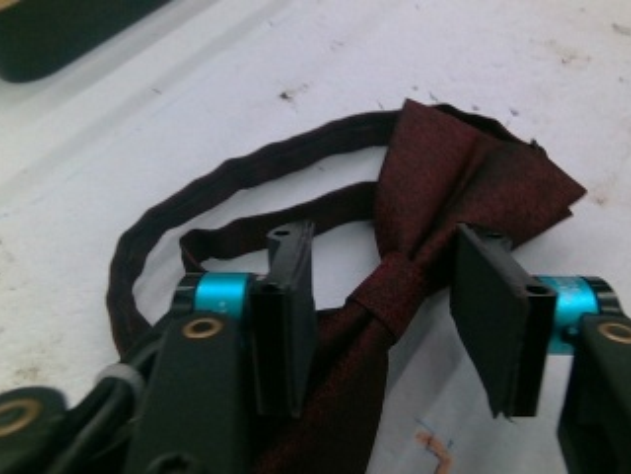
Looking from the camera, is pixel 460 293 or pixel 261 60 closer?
pixel 460 293

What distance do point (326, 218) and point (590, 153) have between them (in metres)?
0.094

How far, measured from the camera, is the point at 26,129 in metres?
0.185

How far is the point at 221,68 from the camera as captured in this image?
0.193m

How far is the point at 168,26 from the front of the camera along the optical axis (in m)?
0.219

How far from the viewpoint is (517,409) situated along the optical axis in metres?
0.071

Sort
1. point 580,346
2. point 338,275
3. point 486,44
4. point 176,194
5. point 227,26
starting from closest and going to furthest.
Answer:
point 580,346 < point 338,275 < point 176,194 < point 486,44 < point 227,26

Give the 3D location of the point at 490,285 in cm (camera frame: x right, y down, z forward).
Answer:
(3.2, 0.9, 7.7)

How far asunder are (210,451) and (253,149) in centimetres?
12.8

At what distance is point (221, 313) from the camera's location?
0.073 metres

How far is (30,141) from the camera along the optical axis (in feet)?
0.590

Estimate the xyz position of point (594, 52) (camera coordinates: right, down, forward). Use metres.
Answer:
(0.116, -0.077, 0.170)

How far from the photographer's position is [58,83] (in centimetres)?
20.1

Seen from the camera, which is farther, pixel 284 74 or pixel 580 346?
pixel 284 74

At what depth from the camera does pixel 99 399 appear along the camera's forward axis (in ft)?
0.195

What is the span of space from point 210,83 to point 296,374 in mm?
150

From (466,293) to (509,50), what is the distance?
5.37 inches
